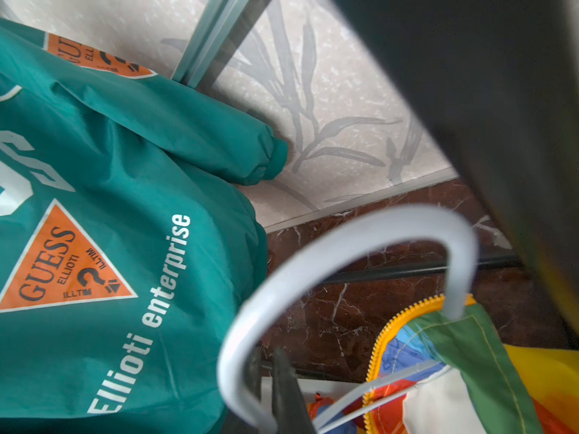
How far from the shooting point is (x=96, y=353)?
198 millimetres

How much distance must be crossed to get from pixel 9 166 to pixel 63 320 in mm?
131

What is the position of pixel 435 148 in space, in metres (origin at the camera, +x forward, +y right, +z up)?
(0.409, 0.226, 0.100)

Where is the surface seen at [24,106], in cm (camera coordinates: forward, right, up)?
(20.5, -25.0, 9.8)

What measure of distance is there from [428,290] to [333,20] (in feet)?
1.139

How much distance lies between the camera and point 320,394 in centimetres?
31.6

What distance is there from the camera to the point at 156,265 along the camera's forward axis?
242 millimetres

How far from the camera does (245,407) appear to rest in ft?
0.208

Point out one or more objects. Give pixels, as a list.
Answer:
- white hanger (413, 221)

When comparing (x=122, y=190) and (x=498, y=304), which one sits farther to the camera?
(x=498, y=304)

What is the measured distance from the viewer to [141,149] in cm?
25.3

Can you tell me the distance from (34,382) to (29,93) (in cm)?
23.7

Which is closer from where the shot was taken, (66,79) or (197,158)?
(66,79)

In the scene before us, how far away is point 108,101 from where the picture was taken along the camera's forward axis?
0.726 feet

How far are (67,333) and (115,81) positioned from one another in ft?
0.770

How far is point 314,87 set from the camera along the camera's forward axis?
0.342 metres

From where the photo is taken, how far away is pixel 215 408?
261mm

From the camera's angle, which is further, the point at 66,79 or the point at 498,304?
the point at 498,304
